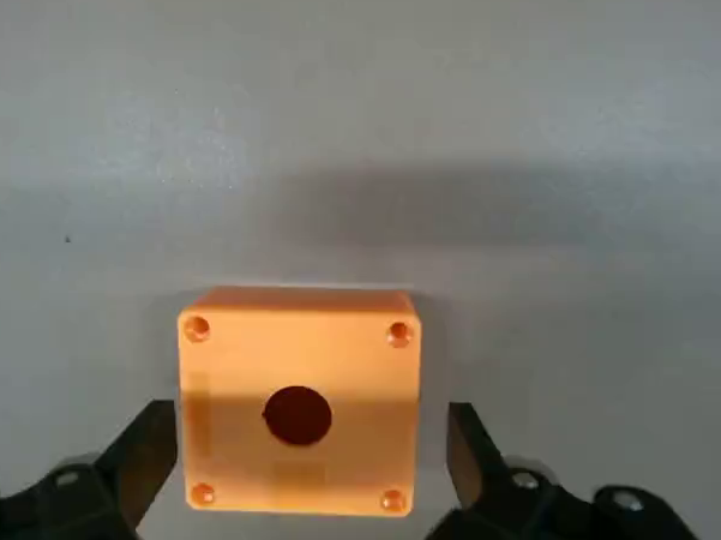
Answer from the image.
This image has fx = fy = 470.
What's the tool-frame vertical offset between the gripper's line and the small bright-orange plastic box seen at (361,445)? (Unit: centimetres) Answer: 1.0 down
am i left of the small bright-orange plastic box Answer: Yep.
